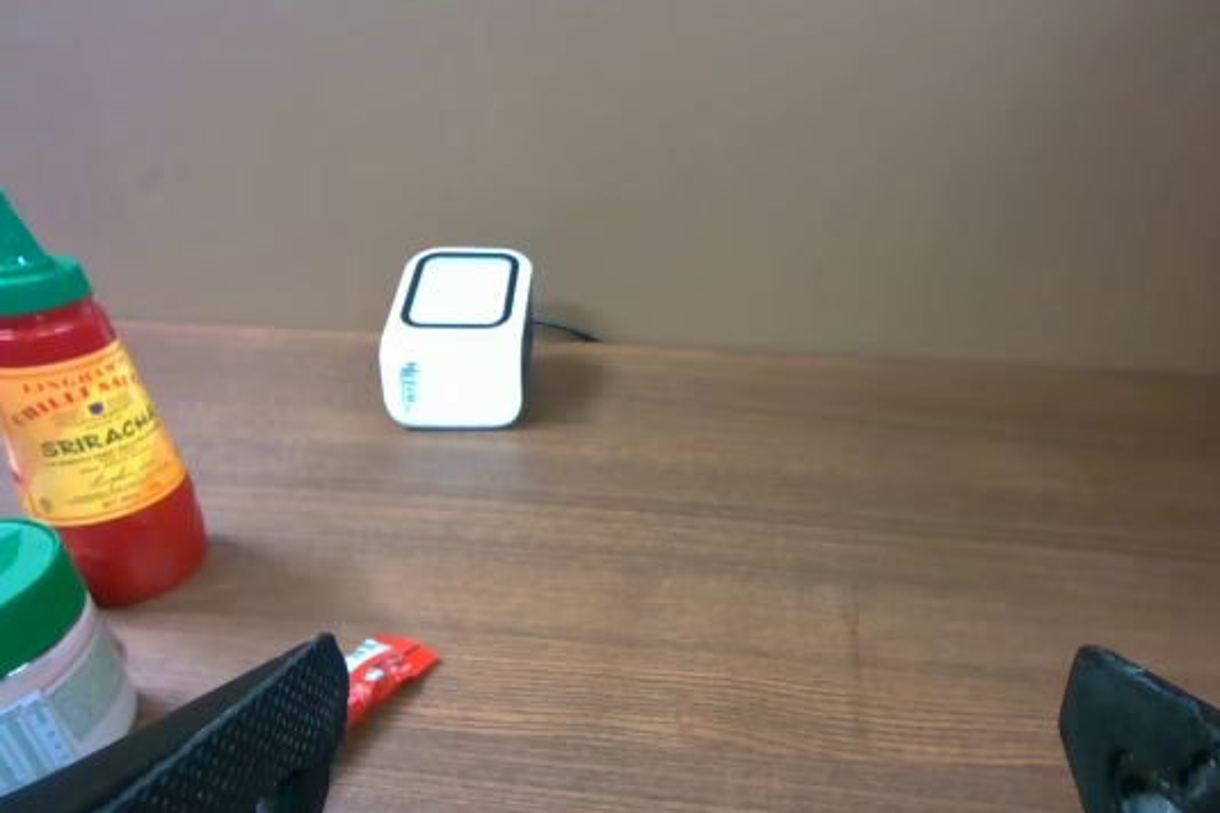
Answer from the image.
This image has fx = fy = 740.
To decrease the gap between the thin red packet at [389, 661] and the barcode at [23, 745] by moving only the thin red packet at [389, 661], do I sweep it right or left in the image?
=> left
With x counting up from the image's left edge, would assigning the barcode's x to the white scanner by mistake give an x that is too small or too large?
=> too small
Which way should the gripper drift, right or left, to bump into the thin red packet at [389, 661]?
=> left
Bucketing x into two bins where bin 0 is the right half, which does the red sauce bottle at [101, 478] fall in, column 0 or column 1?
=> column 1
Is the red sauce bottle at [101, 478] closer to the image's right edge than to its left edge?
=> no
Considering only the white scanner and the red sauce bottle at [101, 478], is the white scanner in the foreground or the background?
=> the background
